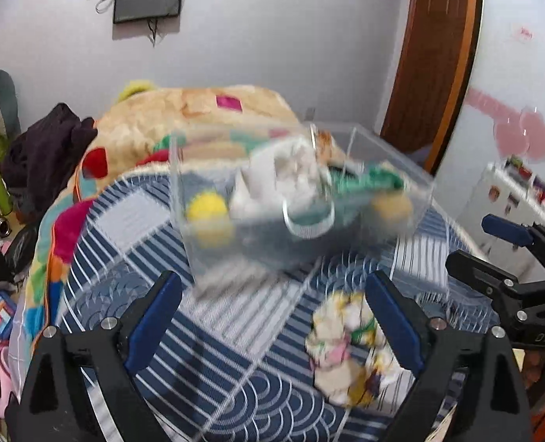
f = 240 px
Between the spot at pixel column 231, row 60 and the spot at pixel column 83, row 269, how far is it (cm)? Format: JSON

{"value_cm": 151.5}

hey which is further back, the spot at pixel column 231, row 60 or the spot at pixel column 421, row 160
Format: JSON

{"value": "spot at pixel column 421, row 160"}

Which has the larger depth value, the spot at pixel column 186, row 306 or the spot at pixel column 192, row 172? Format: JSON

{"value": "spot at pixel column 192, row 172"}

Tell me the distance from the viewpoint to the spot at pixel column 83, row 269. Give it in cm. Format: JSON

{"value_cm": 16.8}

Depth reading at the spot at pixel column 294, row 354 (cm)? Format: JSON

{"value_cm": 15.1}

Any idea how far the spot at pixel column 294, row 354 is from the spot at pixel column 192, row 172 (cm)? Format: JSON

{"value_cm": 25.0}

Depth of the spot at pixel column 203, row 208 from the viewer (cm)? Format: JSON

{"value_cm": 18.7}

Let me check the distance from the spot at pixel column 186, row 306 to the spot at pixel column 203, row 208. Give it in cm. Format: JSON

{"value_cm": 7.9}

